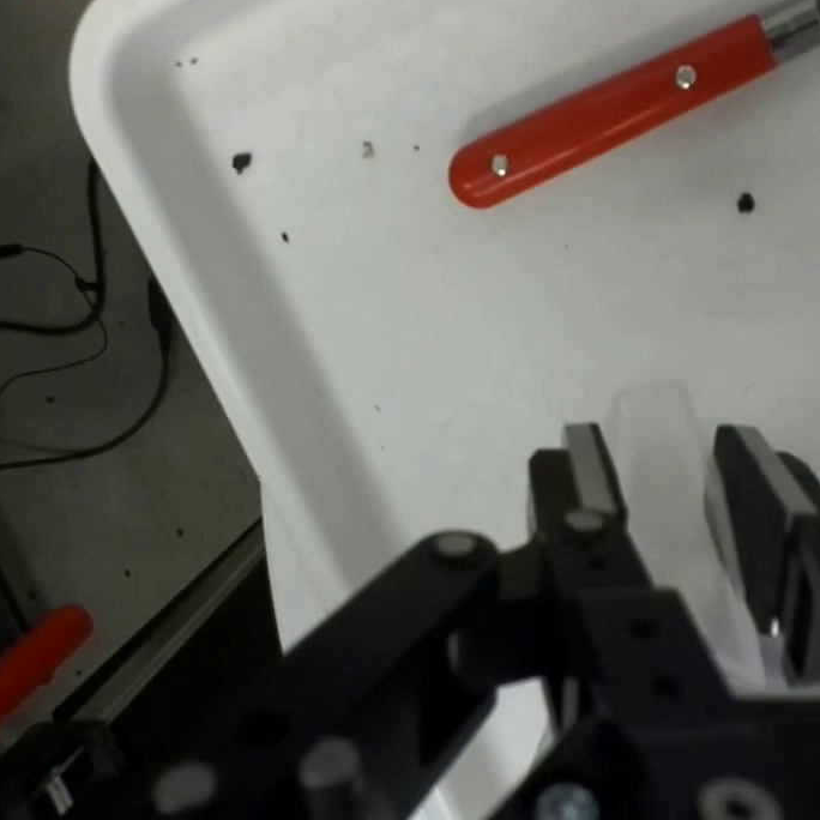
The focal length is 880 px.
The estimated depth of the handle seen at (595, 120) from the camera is 22 centimetres.
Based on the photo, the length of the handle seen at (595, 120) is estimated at 9 centimetres.
